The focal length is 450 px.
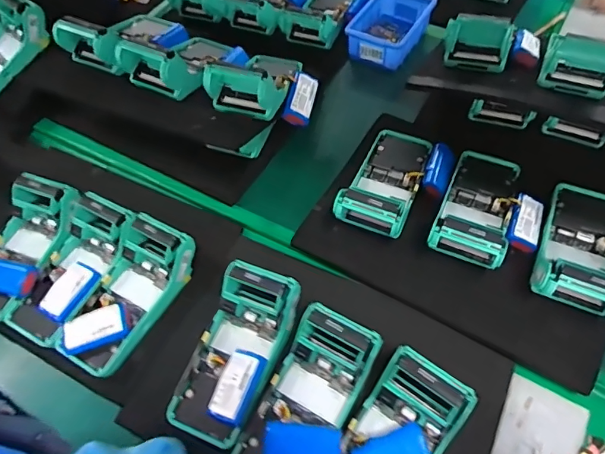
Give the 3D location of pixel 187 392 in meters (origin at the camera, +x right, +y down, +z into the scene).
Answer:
(-0.114, 0.164, 0.445)

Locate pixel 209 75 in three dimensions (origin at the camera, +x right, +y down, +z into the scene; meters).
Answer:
(-0.107, -0.173, 0.515)

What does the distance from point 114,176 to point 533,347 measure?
617 mm

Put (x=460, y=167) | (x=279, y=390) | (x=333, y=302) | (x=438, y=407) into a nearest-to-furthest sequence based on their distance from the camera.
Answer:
(x=438, y=407), (x=279, y=390), (x=333, y=302), (x=460, y=167)

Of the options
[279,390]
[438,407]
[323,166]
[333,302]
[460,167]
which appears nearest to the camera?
[438,407]

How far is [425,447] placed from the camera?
0.402 m

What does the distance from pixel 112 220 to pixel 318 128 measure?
0.313m

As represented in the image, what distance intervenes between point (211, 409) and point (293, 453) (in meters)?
0.086

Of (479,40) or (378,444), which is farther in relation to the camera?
(479,40)

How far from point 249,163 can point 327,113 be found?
0.152 metres

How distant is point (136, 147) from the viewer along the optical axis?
0.700m

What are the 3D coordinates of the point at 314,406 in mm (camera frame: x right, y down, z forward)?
(11, 175, 439)

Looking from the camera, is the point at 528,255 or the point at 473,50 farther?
the point at 473,50

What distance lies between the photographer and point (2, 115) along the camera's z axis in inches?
26.07

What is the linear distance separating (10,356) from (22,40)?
2.892ft

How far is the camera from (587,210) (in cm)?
52.7

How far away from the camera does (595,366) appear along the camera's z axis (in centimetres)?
44.1

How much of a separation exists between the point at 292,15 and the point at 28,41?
392 millimetres

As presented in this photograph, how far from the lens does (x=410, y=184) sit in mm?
561

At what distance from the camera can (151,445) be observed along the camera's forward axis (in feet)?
1.095

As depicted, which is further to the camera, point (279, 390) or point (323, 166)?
point (323, 166)

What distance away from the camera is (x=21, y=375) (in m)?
1.183

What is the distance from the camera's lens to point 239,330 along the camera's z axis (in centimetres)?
48.5
